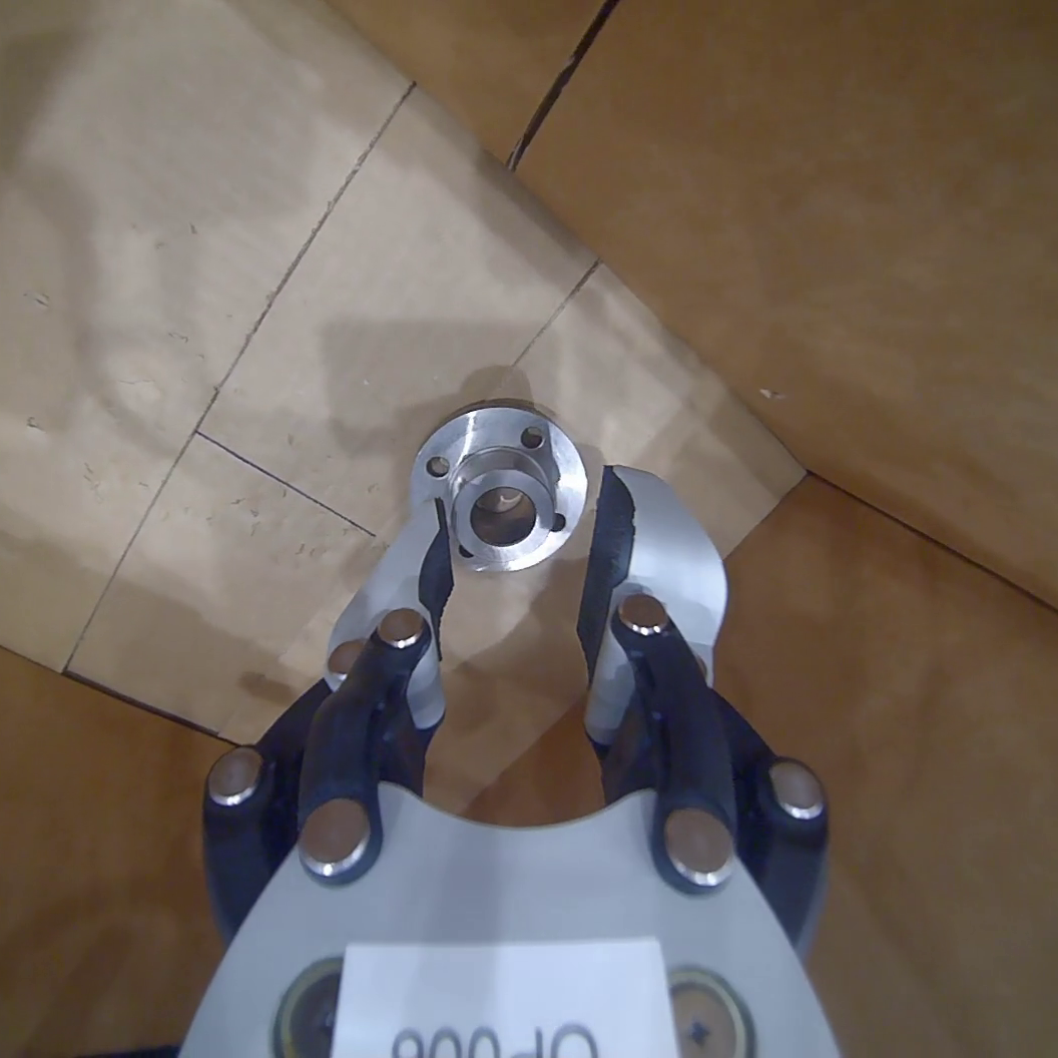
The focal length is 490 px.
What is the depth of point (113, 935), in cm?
12.7
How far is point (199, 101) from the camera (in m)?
0.104
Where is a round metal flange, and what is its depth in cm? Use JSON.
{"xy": [508, 475], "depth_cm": 13.7}
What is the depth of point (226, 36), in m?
0.099
